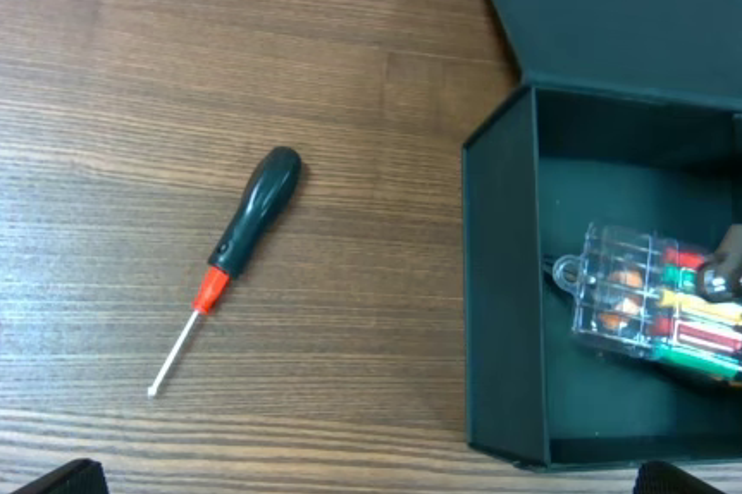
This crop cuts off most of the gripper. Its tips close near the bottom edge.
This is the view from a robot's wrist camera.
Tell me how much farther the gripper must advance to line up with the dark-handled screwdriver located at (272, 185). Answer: about 21.5 cm
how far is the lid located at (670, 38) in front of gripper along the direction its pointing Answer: about 27.0 cm
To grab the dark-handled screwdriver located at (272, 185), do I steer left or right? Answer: left
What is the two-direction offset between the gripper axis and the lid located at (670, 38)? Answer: right 16.7 cm, up 6.1 cm
